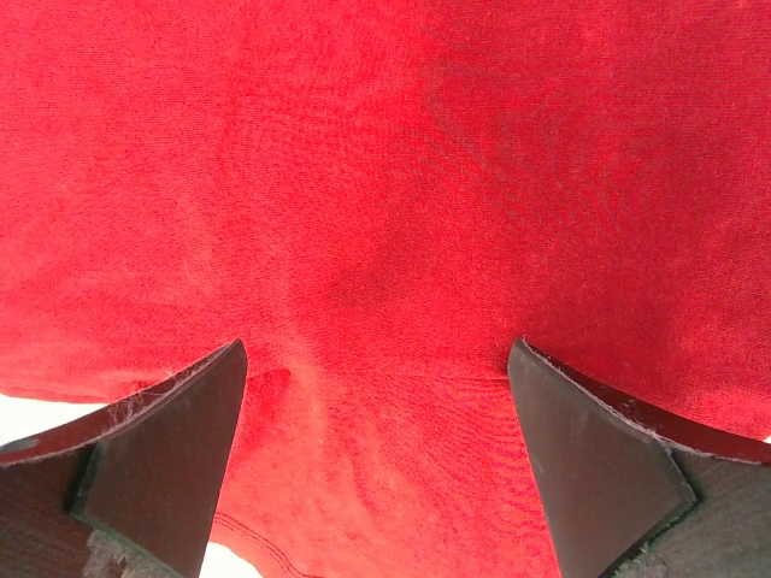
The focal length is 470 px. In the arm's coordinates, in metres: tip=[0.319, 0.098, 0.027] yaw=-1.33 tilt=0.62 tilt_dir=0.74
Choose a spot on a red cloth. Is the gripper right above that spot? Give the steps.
Red cloth: pixel (376, 192)
Where the gripper would land: (390, 338)
Error right in the picture ≈ -0.005 m
Error up in the picture ≈ 0.048 m
Picture right, in the arm's axes = (cos(yaw), sin(yaw)) = (cos(-1.33), sin(-1.33)) = (0.238, -0.971)
Picture up, in the arm's axes = (-sin(yaw), cos(yaw)) = (0.971, 0.238)
Move = error right · picture right + error up · picture up = -0.005 · (0.238, -0.971) + 0.048 · (0.971, 0.238) = (0.045, 0.016) m
Target = tip + move = (0.319, 0.098) + (0.045, 0.016) = (0.364, 0.114) m
Distance to move = √(0.045² + 0.016²) = 0.048 m
Lined up (within 0.02 m)? 0.048 ≥ 0.02, so no
